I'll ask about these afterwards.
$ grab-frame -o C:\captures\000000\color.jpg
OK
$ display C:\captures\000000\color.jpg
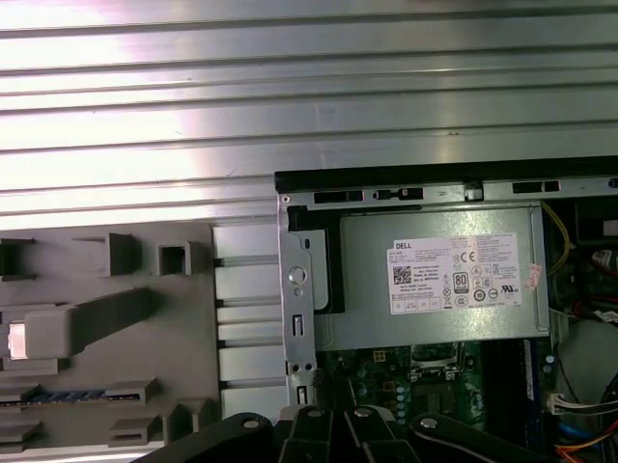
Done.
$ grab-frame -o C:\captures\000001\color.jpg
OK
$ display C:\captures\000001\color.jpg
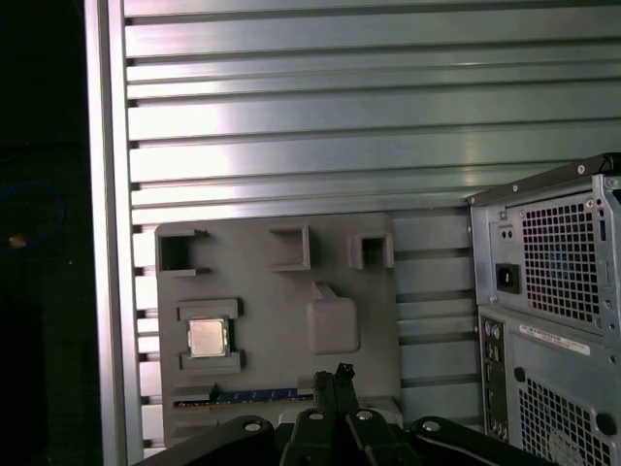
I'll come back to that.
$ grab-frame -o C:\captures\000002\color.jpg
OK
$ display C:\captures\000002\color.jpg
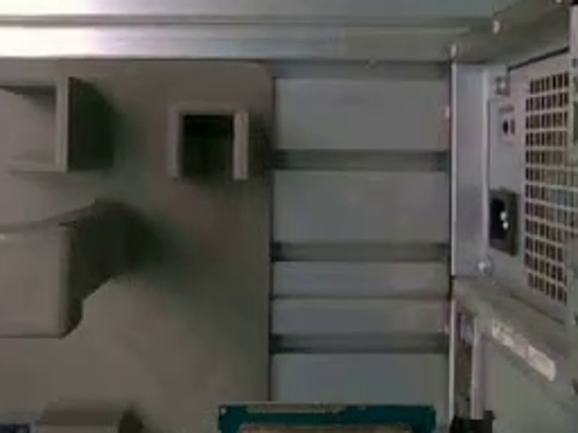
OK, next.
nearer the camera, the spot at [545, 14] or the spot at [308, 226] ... the spot at [545, 14]
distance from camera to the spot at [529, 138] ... 12.6 in
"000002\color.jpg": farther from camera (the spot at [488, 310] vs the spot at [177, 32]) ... the spot at [177, 32]
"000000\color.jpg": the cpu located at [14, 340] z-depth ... 13.8 in
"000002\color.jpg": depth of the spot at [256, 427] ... 6.1 in
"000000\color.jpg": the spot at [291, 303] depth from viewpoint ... 8.1 in
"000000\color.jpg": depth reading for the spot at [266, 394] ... 14.6 in
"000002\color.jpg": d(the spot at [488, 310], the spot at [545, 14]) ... 4.7 in
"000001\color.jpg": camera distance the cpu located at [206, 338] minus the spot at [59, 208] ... -34.6 in
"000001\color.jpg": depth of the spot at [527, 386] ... 11.0 in
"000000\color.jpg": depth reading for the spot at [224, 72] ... 15.1 in
